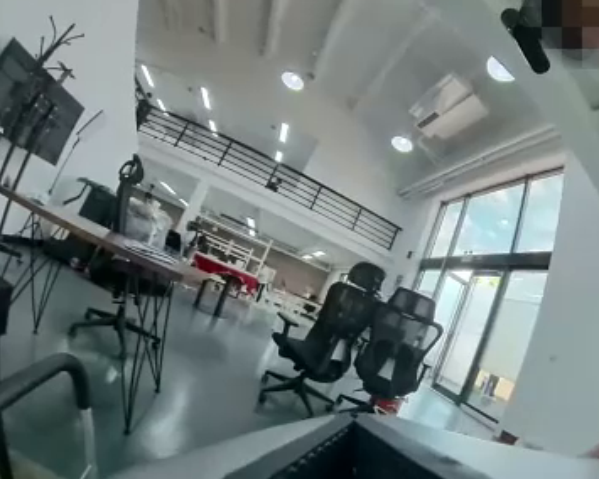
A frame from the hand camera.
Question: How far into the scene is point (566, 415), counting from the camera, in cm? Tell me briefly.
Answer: Point (566, 415) sits 134.1 cm from the camera.

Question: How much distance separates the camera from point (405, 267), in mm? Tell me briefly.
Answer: The distance from the camera to point (405, 267) is 6084 mm.

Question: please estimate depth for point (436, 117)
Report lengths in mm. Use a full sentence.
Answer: The estimated depth of point (436, 117) from the camera is 4249 mm.

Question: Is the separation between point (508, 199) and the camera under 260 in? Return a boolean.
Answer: True

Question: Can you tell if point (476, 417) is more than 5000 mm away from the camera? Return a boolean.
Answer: False

